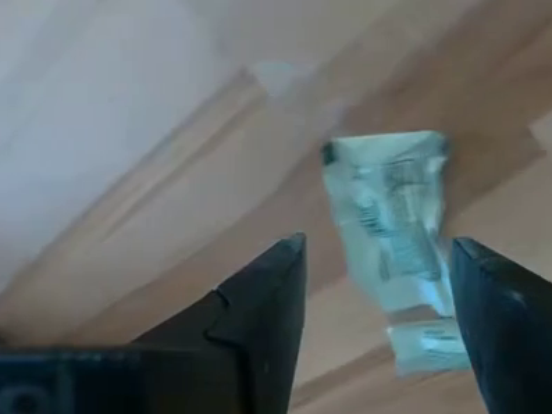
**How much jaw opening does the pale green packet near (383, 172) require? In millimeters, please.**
29

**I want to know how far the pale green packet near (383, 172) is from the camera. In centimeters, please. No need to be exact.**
12

